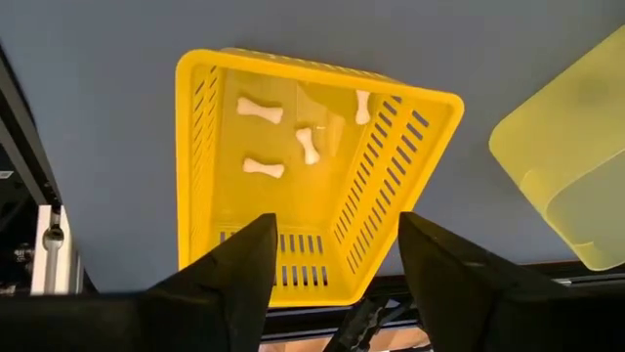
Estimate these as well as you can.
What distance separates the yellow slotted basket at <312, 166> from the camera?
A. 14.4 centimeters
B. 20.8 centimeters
B
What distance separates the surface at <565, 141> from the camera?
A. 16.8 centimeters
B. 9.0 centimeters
A
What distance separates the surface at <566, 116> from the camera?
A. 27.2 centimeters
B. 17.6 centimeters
B
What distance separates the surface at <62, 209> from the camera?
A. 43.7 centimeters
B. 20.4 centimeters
B
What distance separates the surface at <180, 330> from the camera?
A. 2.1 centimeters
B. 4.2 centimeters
B
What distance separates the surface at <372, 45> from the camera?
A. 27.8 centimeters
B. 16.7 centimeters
B
